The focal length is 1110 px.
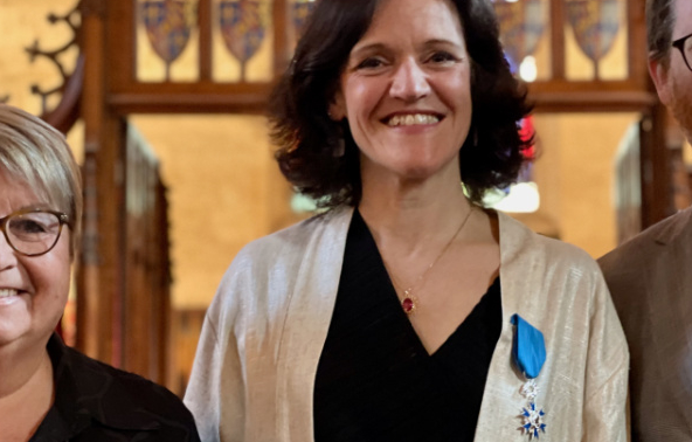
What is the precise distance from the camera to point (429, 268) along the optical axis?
2062mm

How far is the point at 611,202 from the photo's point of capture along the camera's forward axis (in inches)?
414

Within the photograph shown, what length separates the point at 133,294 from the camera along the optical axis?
4598mm

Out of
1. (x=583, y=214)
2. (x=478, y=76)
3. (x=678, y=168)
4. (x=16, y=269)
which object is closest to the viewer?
(x=16, y=269)

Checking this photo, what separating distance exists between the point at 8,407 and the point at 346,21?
0.91m

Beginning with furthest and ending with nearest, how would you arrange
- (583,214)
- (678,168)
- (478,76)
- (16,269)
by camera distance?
1. (583,214)
2. (678,168)
3. (478,76)
4. (16,269)

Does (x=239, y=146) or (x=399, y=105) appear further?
(x=239, y=146)

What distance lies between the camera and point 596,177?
10526mm

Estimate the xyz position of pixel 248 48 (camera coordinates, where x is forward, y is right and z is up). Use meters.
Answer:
(4.41, -0.39, 0.68)

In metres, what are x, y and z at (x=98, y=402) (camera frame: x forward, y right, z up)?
(1.93, -0.43, -0.32)

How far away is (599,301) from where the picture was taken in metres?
2.02

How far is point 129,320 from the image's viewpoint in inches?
181

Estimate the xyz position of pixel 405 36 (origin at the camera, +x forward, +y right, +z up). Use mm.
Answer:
(2013, 106, 330)

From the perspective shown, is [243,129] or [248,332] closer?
[248,332]

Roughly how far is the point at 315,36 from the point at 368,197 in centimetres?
32

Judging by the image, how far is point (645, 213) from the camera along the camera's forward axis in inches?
172

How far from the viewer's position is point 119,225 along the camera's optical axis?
4402mm

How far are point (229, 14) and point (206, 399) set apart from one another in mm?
2585

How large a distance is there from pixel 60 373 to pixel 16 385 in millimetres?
93

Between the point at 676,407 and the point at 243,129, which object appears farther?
the point at 243,129

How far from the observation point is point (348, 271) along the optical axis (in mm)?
2073

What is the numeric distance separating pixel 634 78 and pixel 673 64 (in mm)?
2135

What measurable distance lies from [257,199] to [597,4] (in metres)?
6.70
